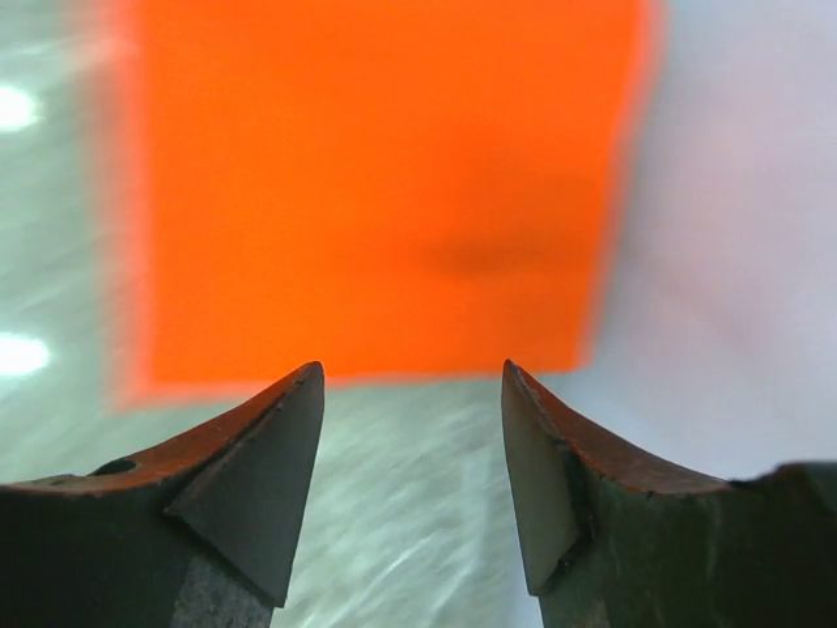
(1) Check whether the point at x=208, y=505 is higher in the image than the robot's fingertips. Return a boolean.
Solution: false
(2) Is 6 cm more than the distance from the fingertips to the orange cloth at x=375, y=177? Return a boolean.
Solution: false
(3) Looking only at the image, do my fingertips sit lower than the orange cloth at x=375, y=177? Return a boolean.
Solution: true
